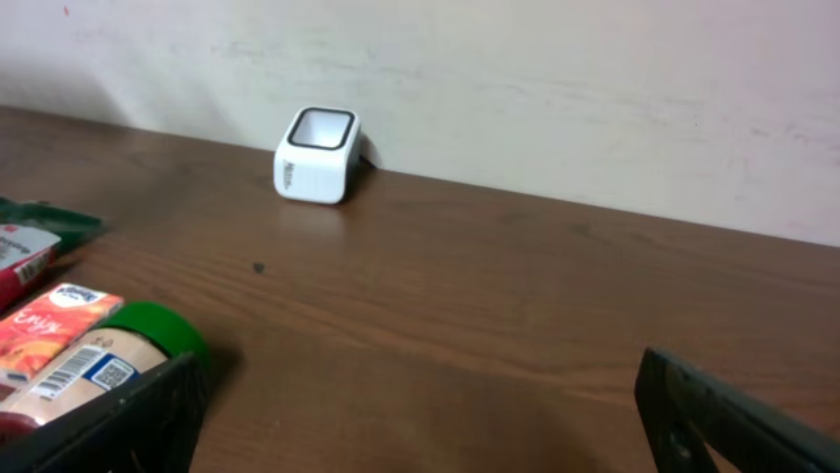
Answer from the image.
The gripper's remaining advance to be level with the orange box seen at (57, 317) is 16 cm.
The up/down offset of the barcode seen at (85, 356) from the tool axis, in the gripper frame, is 7 cm down.
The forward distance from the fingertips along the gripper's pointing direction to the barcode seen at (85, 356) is 10 cm.
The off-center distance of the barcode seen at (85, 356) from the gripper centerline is 17 cm to the left.
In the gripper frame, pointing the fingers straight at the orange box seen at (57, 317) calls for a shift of 25 cm to the left and 10 cm down.
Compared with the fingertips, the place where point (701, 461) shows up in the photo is lower.
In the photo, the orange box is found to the left of the gripper.
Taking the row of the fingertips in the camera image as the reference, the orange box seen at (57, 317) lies above it.
